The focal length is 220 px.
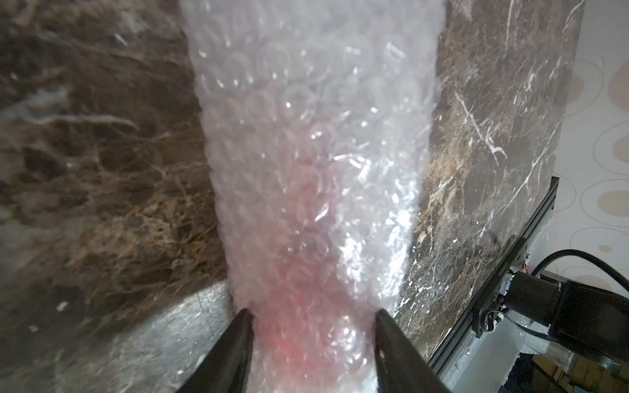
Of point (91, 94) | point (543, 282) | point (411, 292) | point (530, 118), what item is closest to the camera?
point (91, 94)

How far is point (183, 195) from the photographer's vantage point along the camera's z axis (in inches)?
3.66

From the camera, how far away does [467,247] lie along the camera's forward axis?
0.932 feet

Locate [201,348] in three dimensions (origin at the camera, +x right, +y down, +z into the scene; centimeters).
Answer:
(-5.5, 7.2, 11.1)

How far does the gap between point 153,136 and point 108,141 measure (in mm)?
13

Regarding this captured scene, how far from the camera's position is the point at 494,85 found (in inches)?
9.18

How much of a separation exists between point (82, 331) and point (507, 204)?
18.51 inches

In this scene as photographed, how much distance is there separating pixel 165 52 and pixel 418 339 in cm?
32.4

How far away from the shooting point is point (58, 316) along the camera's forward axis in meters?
0.079

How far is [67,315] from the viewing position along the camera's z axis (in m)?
0.080

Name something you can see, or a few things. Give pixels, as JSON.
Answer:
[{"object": "bubble wrap", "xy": [306, 136]}]

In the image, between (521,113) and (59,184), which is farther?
(521,113)

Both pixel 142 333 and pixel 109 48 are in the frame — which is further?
pixel 142 333

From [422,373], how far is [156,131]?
117 millimetres

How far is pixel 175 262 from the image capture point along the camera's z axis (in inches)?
3.79

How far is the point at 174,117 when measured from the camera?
8.6cm

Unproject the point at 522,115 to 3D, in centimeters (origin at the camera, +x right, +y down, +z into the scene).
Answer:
(28.6, -10.3, 29.7)

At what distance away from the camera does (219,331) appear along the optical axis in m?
0.114
